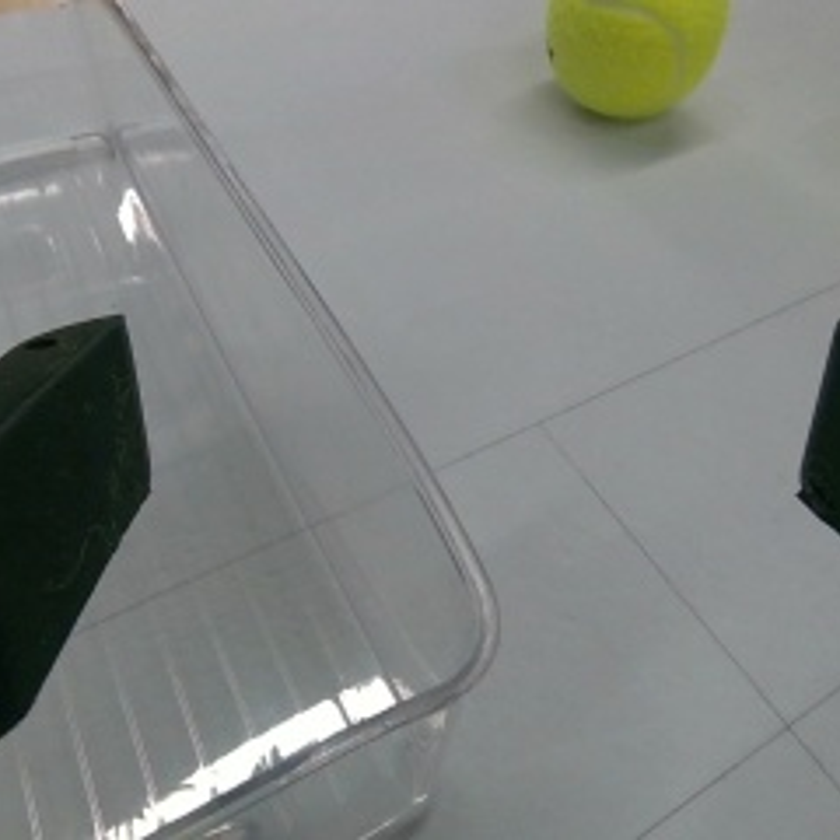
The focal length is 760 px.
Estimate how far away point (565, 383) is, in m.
0.216
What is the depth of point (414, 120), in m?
0.295
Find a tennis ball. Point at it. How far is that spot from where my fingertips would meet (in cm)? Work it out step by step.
Where the fingertips would meet: at (460, 387), depth ~ 10.8 cm
Tennis ball: at (631, 47), depth ~ 26.3 cm
Ahead = object depth - fingertip depth = 26.3 - 10.8 = 15.5 cm
Right of the fingertips ~ 6.7 cm
Down from the fingertips ~ -12.5 cm
Distance = sqrt(ahead**2 + right**2 + down**2) = sqrt(15.5**2 + 6.7**2 + (-12.5)**2) = 21.0 cm
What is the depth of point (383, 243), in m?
0.249
